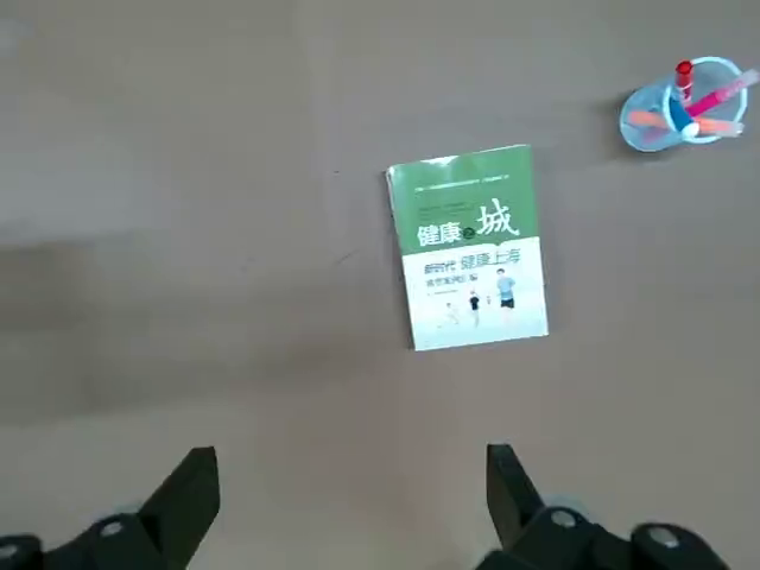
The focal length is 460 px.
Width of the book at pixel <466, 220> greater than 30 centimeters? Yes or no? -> No
